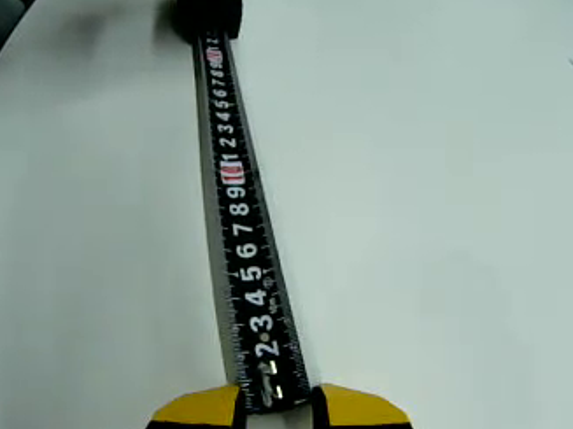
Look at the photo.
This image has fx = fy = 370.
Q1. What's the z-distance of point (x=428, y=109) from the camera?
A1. 0.204 meters.

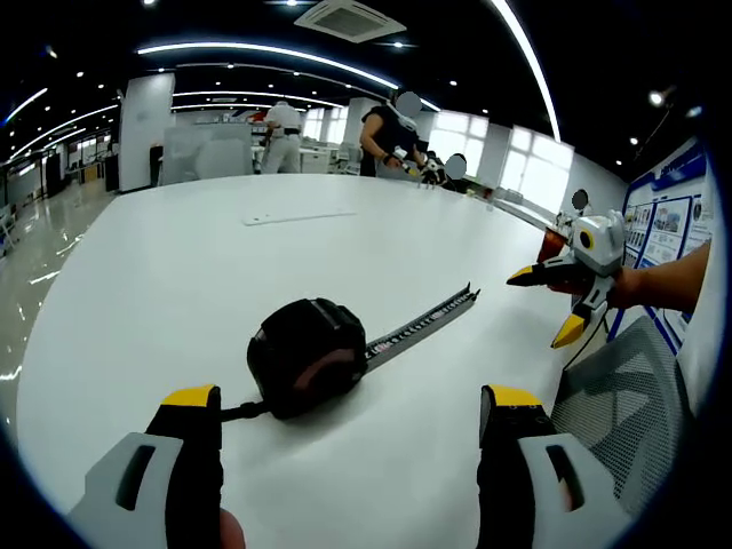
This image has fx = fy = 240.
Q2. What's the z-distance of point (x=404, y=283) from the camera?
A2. 0.375 meters.

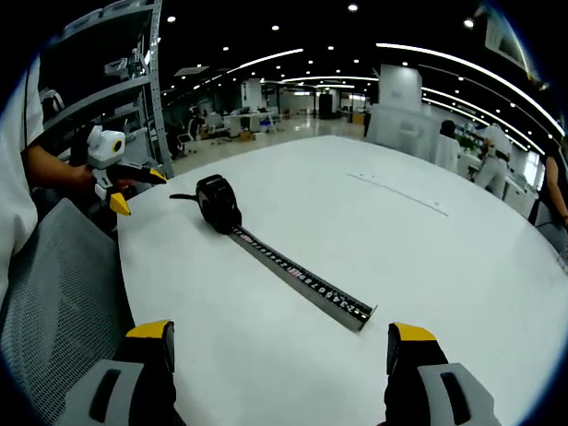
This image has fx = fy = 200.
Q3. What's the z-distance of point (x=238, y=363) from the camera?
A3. 0.138 meters.

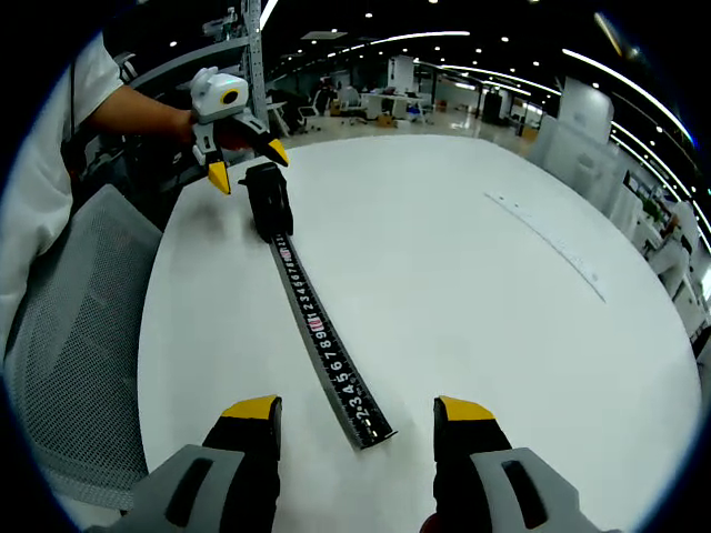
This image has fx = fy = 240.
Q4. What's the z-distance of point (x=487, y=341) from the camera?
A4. 0.180 meters.

